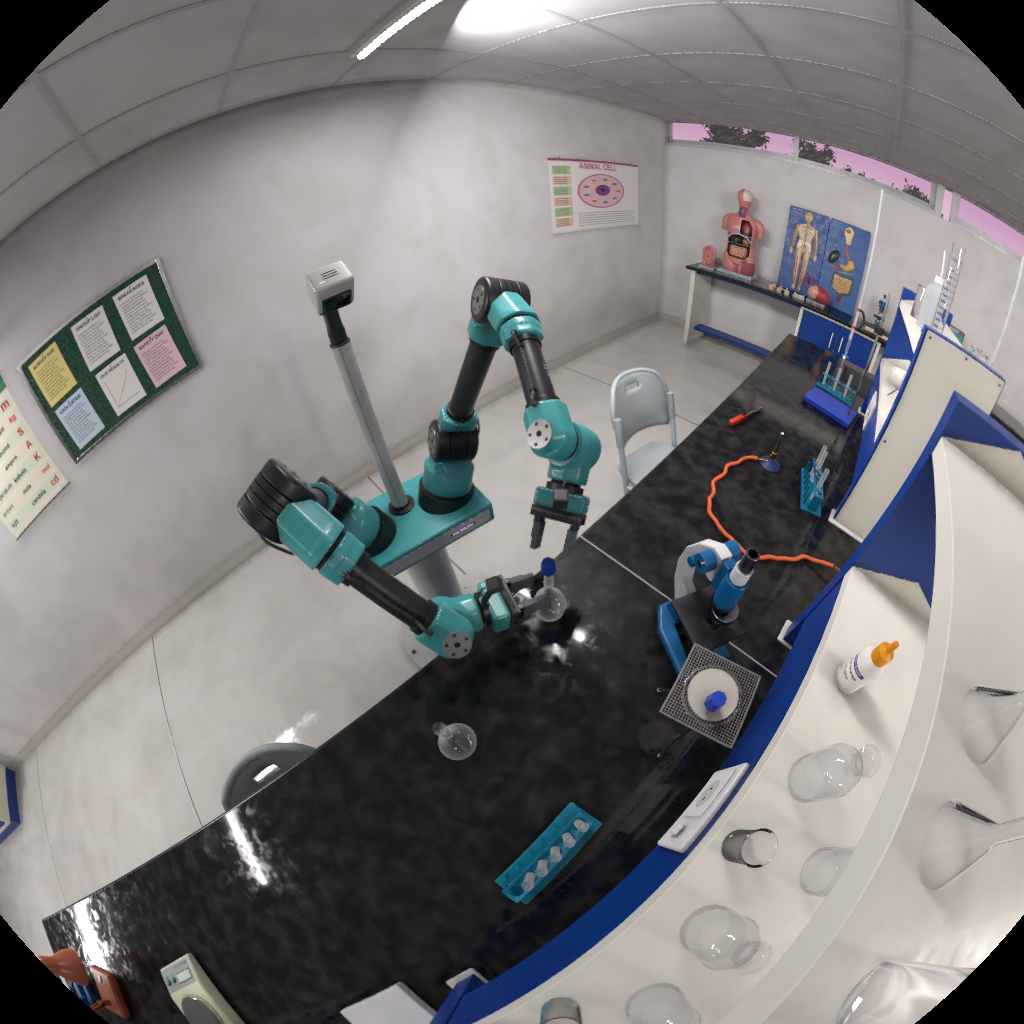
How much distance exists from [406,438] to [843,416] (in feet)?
8.71

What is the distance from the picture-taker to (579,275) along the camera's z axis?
9.842 feet

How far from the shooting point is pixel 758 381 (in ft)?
4.86

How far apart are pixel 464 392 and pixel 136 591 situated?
2508mm

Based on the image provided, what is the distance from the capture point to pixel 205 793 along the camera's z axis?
1190mm

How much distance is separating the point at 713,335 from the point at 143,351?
184.35 inches

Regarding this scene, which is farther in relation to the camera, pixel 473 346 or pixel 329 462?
pixel 329 462

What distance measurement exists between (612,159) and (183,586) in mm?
4762

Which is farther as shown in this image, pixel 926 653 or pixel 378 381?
pixel 378 381

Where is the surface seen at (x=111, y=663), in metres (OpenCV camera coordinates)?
(-2.853, 1.079, 1.589)

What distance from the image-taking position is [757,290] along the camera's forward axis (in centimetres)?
273.7

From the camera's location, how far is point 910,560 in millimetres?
395

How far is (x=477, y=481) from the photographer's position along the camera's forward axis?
2506mm

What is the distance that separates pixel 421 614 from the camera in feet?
1.97

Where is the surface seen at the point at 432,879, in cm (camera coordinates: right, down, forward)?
(-14.6, 67.4, 48.5)

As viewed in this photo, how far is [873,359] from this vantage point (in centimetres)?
216.8

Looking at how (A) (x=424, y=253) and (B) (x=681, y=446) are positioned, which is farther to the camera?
(A) (x=424, y=253)

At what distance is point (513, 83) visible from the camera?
58.96 inches

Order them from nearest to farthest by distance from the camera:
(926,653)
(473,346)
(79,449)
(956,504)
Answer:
(926,653), (956,504), (473,346), (79,449)

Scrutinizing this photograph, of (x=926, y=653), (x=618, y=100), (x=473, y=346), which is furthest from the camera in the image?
(x=618, y=100)

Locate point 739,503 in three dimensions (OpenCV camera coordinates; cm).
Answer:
(66.7, -2.5, 101.9)

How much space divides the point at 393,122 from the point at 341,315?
4.042ft

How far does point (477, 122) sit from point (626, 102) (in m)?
1.56
